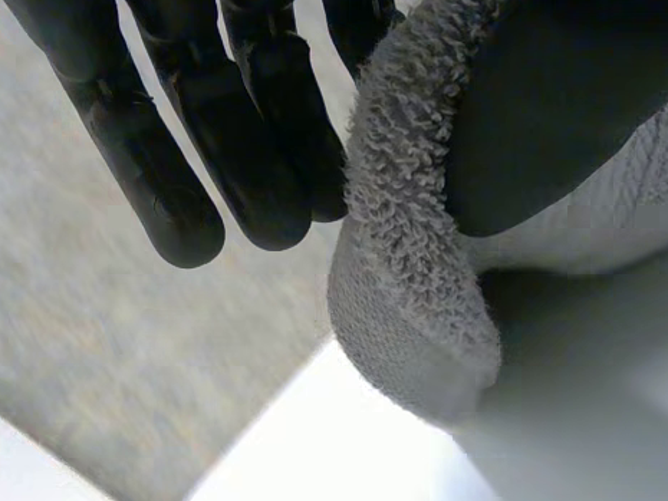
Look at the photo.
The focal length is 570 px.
In this picture, how far from the camera is the point at (236, 369)?
(A) 581 millimeters (B) 273 millimeters
Answer:
(A)
Could you tell me how far apart the point at (236, 369) and the point at (13, 454) really are?
(A) 213 millimeters (B) 895 millimeters (C) 1834 millimeters (D) 437 millimeters
Answer:
(A)
Distance of the point at (13, 454) from the lens?
(A) 810 millimeters (B) 2044 millimeters (C) 1286 millimeters (D) 510 millimeters
Answer:
(D)
Determine the distance from the point at (130, 290) to the point at (152, 408).
(A) 123 millimeters (B) 74 millimeters (C) 45 millimeters (D) 203 millimeters
Answer:
(A)
Estimate the camera's range to the point at (303, 323).
(A) 587 millimeters (B) 205 millimeters (C) 347 millimeters (D) 121 millimeters
Answer:
(A)
